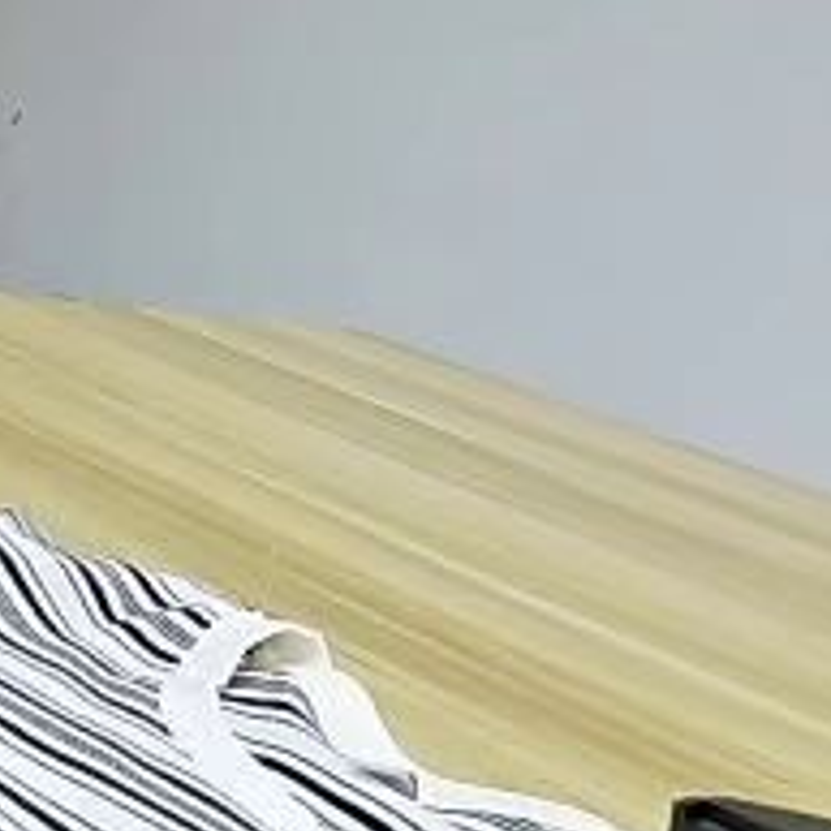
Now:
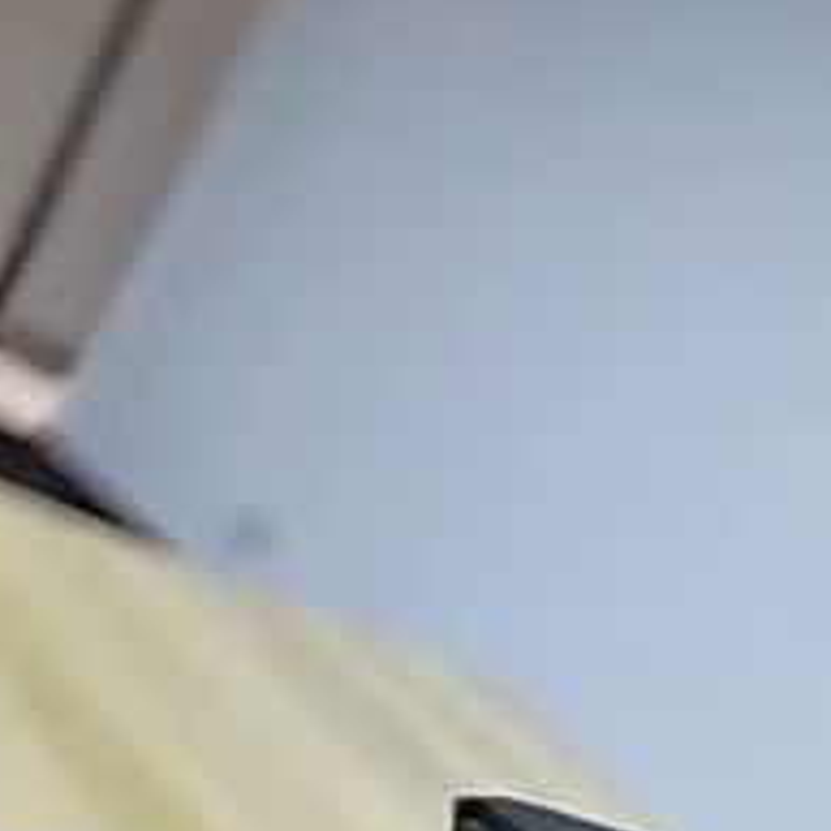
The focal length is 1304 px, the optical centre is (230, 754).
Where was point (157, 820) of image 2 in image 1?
[129, 487]
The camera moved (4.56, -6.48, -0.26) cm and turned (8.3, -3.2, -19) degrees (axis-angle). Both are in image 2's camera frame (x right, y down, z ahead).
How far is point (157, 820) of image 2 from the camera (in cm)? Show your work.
Same point in image 1: (129, 487)
Lens distortion: small
Corrected for the turn = (129, 487) rotated by (-8.3, 3.2, 19) degrees = (262, 670)
Disparity in y = 670 − 820 = -150 px
Pixels from centre = 670 − 754 = -84 px
Depth = (focal length × move down − pixels from centre × move ahead) ÷ disparity = (1304 × (-6.48) − (-84) × (-0.26)) ÷ (-150) = (-8449.92 − 21.84) ÷ (-150) = -8471.76 ÷ (-150) = 56.5 cm
